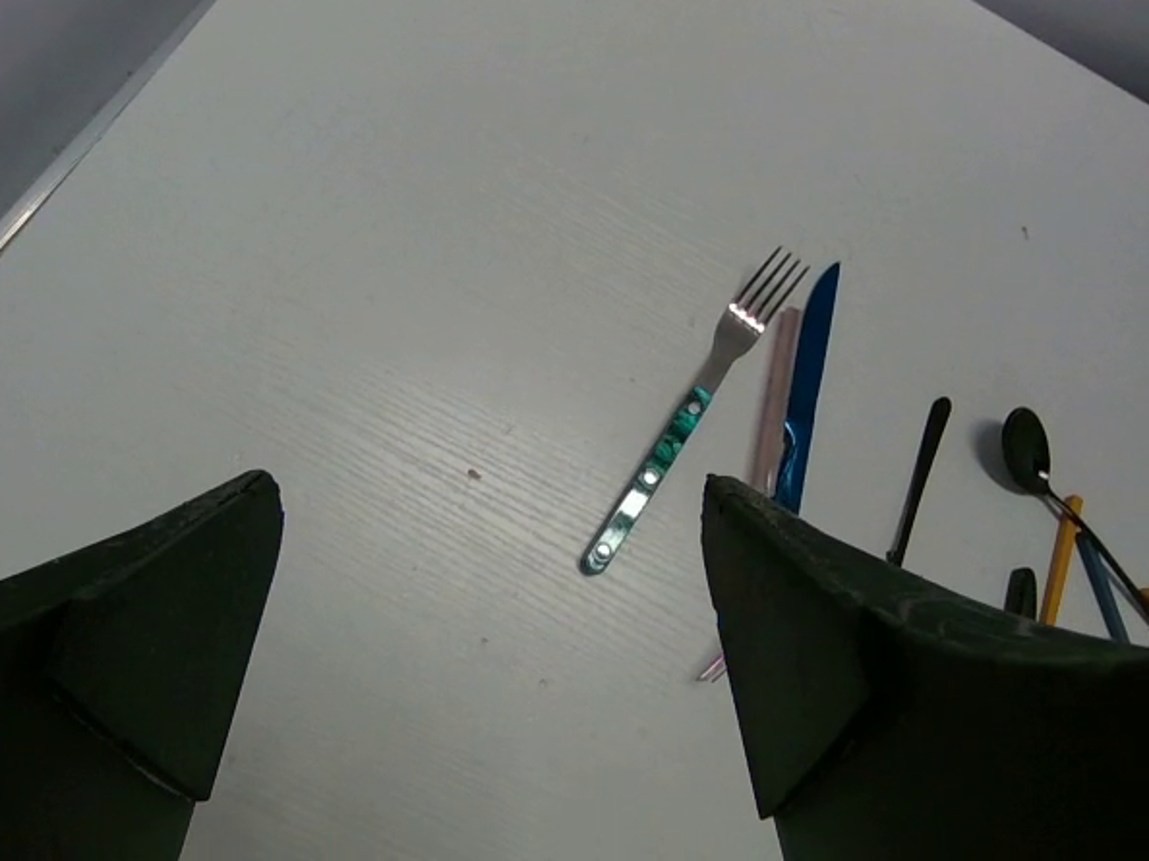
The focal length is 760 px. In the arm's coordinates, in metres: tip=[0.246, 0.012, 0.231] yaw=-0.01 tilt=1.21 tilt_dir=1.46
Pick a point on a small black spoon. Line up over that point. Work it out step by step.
Small black spoon: pixel (1026, 445)
Where the gripper would land: (391, 582)
Error right in the image ≈ 0.350 m
Error up in the image ≈ 0.080 m
Image right, in the arm's axes = (cos(yaw), sin(yaw)) = (cos(-0.01), sin(-0.01)) = (1.000, -0.010)
Image up, in the arm's axes = (-sin(yaw), cos(yaw)) = (0.010, 1.000)
Move = error right * image right + error up * image up = 0.350 * (1.000, -0.010) + 0.080 * (0.010, 1.000) = (0.351, 0.076) m
Goal = tip + move = (0.246, 0.012) + (0.351, 0.076) = (0.597, 0.088) m
Distance to move = sqrt(0.351^2 + 0.076^2) = 0.359 m
Lined up to begin with (within 0.02 m)? 0.359 >= 0.02, so no
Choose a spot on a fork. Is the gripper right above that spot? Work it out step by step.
Fork: pixel (751, 310)
Where the gripper would land: (391, 582)
Error right in the image ≈ 0.195 m
Error up in the image ≈ 0.156 m
Image right, in the arm's axes = (cos(yaw), sin(yaw)) = (cos(-0.01), sin(-0.01)) = (1.000, -0.010)
Image up, in the arm's axes = (-sin(yaw), cos(yaw)) = (0.010, 1.000)
Move = error right * image right + error up * image up = 0.195 * (1.000, -0.010) + 0.156 * (0.010, 1.000) = (0.197, 0.154) m
Goal = tip + move = (0.246, 0.012) + (0.197, 0.154) = (0.443, 0.166) m
Distance to move = sqrt(0.197^2 + 0.154^2) = 0.250 m
Lined up (within 0.02 m)? 0.250 >= 0.02, so no
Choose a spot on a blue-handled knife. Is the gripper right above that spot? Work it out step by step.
Blue-handled knife: pixel (815, 320)
Where the gripper would land: (391, 582)
Error right in the image ≈ 0.236 m
Error up in the image ≈ 0.154 m
Image right, in the arm's axes = (cos(yaw), sin(yaw)) = (cos(-0.01), sin(-0.01)) = (1.000, -0.010)
Image up, in the arm's axes = (-sin(yaw), cos(yaw)) = (0.010, 1.000)
Move = error right * image right + error up * image up = 0.236 * (1.000, -0.010) + 0.154 * (0.010, 1.000) = (0.238, 0.152) m
Goal = tip + move = (0.246, 0.012) + (0.238, 0.152) = (0.484, 0.164) m
Distance to move = sqrt(0.238^2 + 0.152^2) = 0.282 m
Lined up (within 0.02 m)? 0.282 >= 0.02, so no
